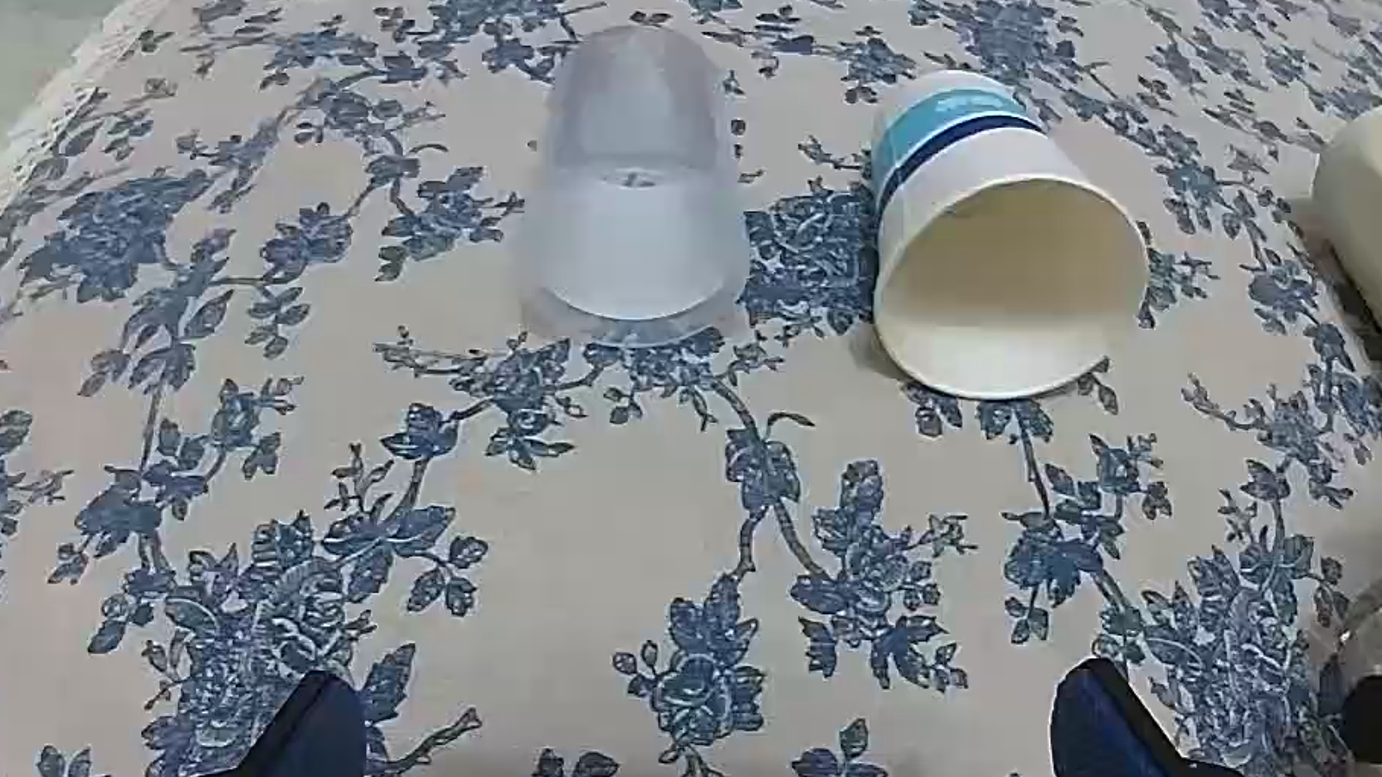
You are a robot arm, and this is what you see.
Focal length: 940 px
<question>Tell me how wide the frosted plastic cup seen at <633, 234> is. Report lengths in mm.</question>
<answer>The breadth of the frosted plastic cup seen at <633, 234> is about 52 millimetres.</answer>
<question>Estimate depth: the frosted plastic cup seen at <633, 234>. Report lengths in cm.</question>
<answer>The depth of the frosted plastic cup seen at <633, 234> is 23.3 centimetres.</answer>
